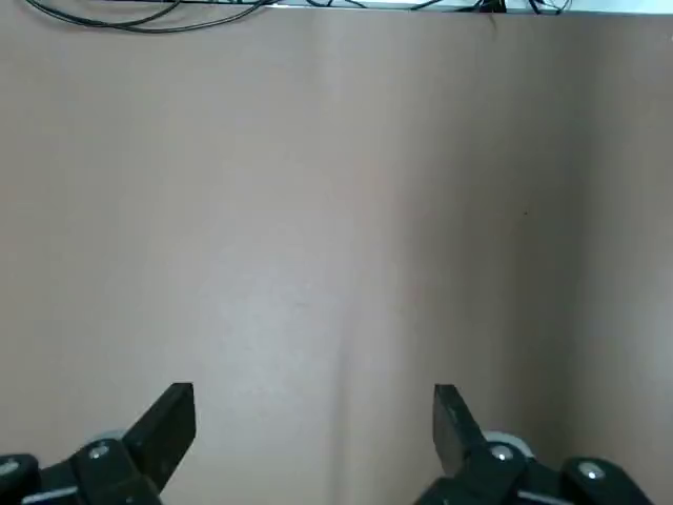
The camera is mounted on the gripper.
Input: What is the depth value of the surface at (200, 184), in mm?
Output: about 635 mm
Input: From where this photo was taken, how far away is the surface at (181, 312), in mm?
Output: about 641 mm
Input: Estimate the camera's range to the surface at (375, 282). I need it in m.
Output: about 0.632 m
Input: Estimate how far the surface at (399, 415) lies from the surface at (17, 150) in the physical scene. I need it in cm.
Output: about 73.3 cm
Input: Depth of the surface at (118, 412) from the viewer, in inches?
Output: about 25.6 in
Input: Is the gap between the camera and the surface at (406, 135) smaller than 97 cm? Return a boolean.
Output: true
